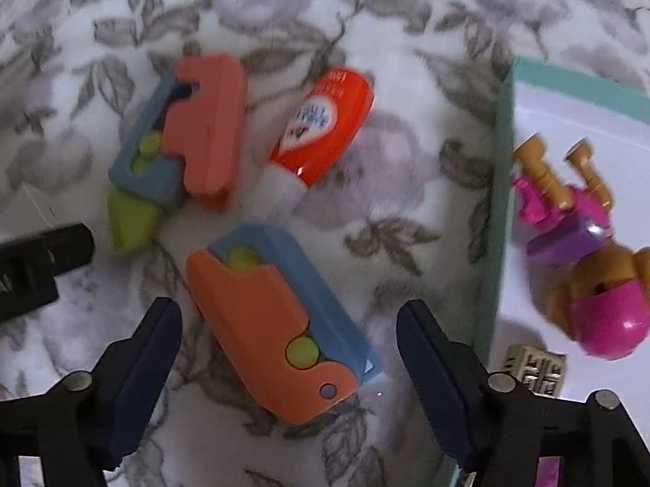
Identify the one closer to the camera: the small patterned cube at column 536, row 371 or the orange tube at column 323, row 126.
The small patterned cube is closer.
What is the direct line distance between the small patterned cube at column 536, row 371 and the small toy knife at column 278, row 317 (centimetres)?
About 9.0 centimetres apart.
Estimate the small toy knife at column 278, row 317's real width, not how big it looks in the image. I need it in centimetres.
It's about 4.1 centimetres across.
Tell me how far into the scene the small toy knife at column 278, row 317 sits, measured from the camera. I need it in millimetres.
Close to 123 millimetres.
